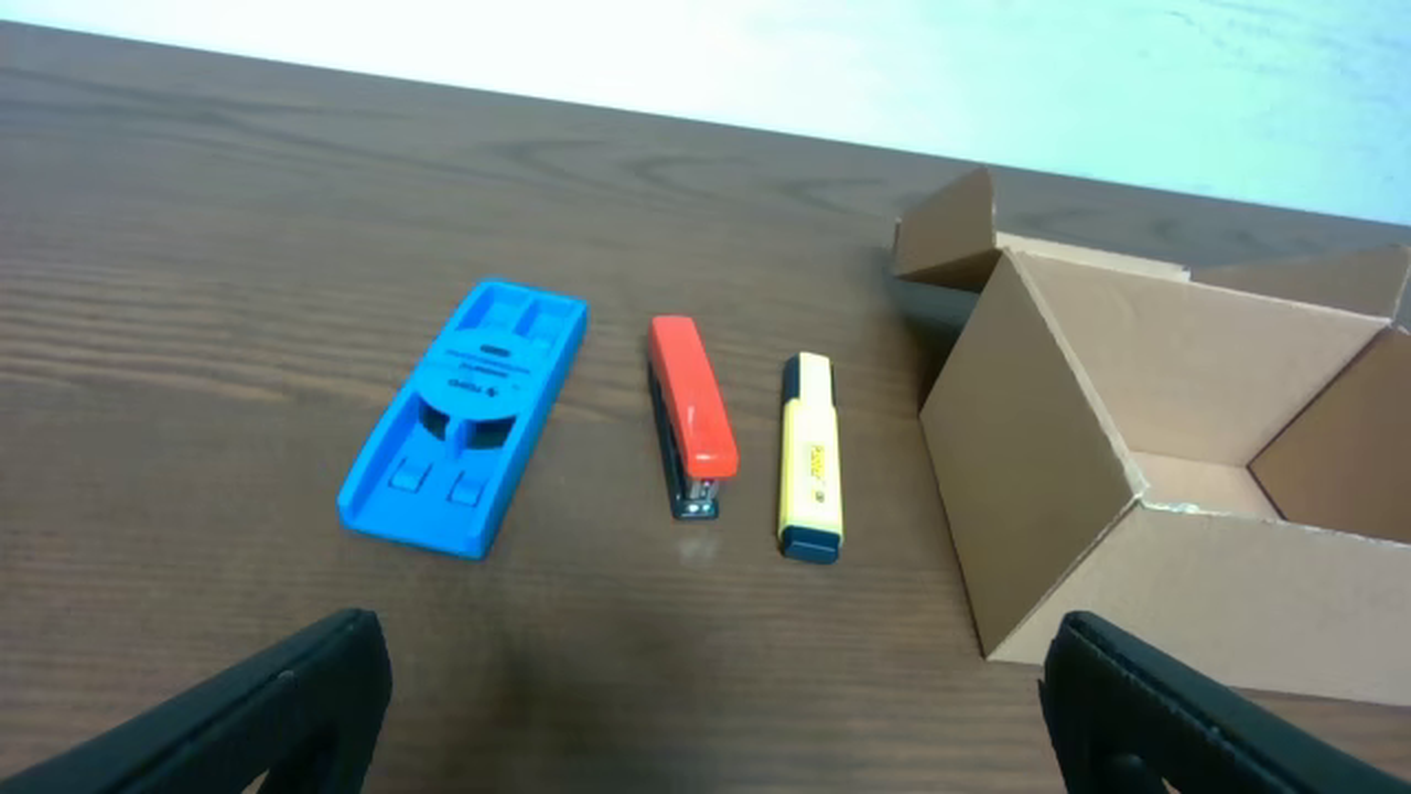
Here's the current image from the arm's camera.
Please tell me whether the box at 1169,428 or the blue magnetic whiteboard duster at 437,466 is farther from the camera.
box
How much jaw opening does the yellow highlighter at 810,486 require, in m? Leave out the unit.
0.025
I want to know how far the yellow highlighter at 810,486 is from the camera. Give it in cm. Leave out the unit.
29.6
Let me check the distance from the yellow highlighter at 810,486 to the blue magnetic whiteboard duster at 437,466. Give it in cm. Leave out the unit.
14.8
